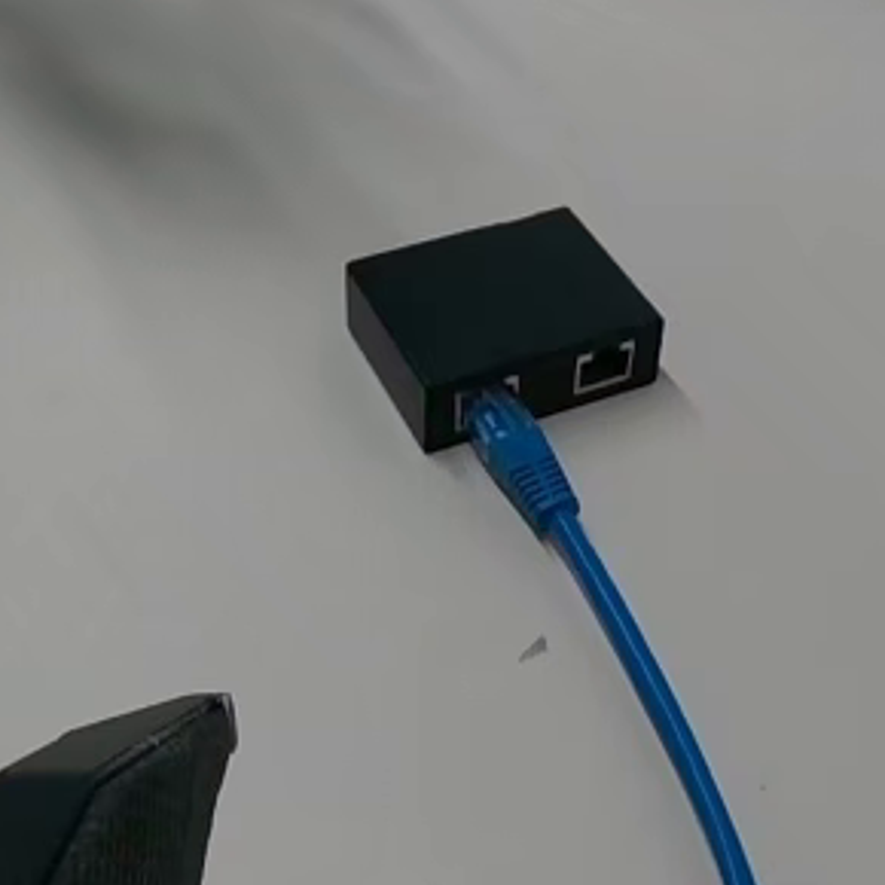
the small black box - width = 56 millimetres
